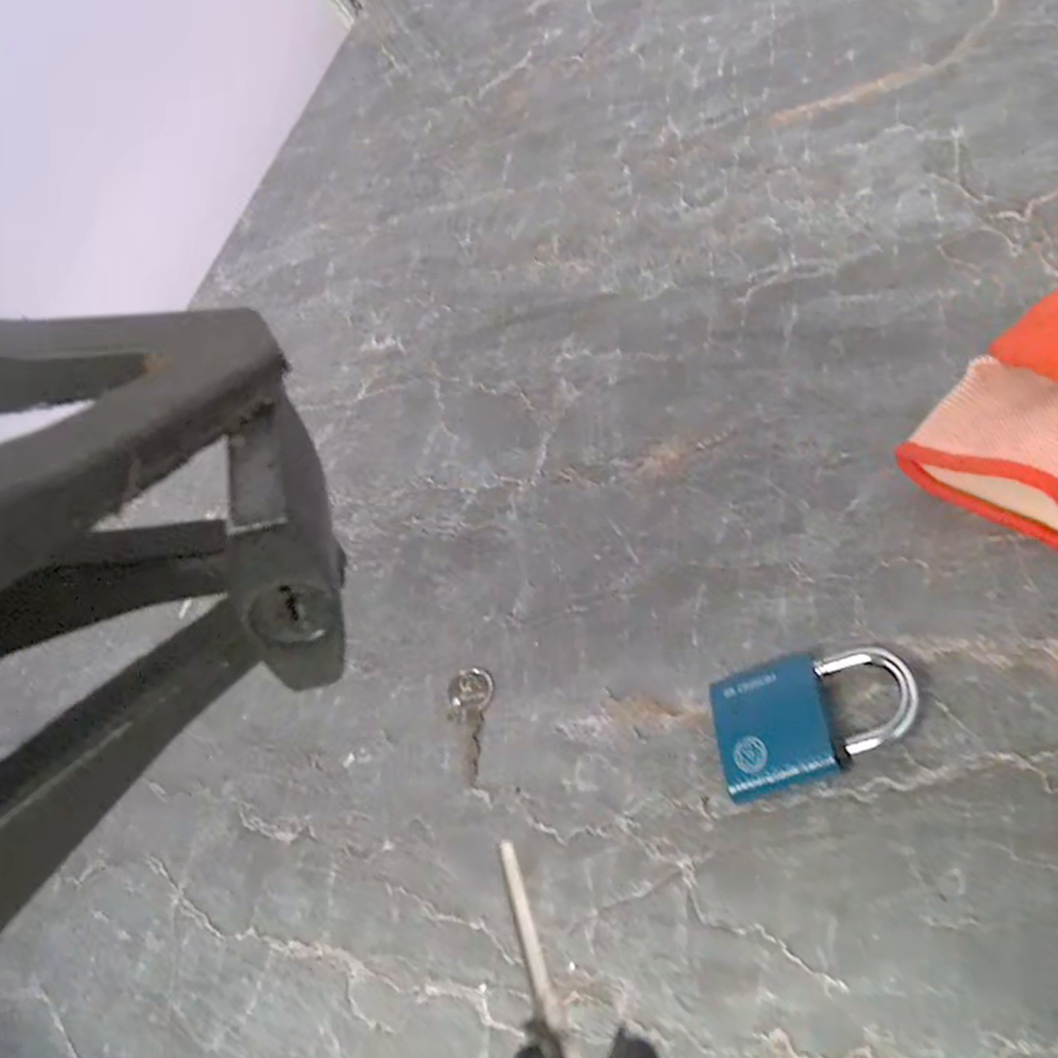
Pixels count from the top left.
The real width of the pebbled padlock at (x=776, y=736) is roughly 0.035 m.
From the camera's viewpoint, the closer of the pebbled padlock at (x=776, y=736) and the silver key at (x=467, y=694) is the pebbled padlock.
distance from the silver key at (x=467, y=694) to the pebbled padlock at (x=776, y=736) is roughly 0.135 m
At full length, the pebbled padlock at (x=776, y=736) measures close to 0.062 m.
